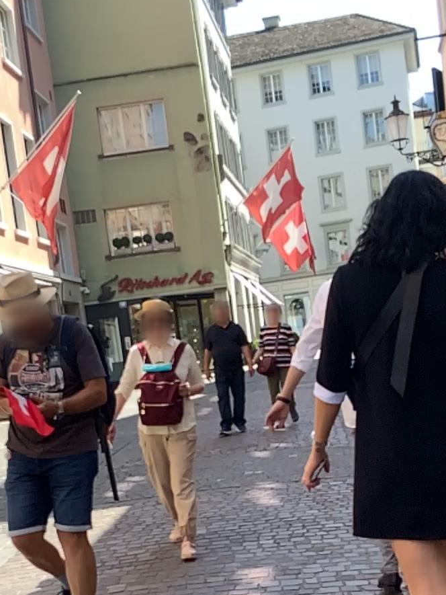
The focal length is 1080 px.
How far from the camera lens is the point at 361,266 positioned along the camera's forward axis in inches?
120

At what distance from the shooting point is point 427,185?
295cm

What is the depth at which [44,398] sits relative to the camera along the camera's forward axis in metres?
4.31

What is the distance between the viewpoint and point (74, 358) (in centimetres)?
446

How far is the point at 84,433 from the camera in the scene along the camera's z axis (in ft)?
14.8

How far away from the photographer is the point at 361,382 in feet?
9.59

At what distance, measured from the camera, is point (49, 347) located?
4.43m

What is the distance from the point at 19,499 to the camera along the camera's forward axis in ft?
14.4

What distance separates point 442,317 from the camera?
2872 mm
